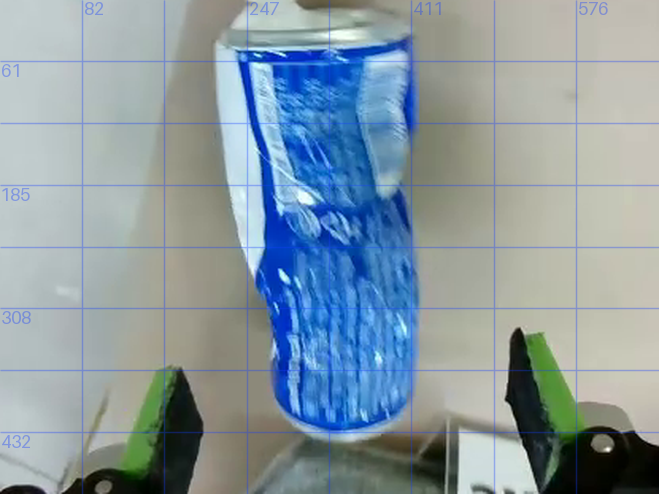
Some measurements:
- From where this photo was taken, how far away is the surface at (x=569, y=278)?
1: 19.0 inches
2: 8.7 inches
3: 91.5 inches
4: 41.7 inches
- 2: 8.7 inches
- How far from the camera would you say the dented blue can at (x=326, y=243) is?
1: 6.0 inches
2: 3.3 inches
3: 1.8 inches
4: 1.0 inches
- 1: 6.0 inches
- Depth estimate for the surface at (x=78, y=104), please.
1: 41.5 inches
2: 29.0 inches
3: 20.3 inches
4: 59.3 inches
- 1: 41.5 inches
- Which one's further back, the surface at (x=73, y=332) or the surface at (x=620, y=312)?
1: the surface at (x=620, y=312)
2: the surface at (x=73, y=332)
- 2: the surface at (x=73, y=332)
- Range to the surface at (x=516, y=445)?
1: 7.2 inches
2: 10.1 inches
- 2: 10.1 inches
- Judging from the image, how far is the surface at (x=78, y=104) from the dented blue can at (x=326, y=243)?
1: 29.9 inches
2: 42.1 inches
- 2: 42.1 inches
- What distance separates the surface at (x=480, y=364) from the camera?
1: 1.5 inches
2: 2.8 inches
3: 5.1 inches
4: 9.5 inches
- 4: 9.5 inches
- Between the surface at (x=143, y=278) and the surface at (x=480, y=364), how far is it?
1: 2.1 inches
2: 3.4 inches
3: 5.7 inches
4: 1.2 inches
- 3: 5.7 inches
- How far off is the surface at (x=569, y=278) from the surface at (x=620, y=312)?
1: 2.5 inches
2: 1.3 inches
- 2: 1.3 inches
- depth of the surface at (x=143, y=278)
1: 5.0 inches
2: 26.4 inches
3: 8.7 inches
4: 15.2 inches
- 3: 8.7 inches
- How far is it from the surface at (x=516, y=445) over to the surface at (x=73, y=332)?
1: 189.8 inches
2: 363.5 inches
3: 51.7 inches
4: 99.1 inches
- 3: 51.7 inches
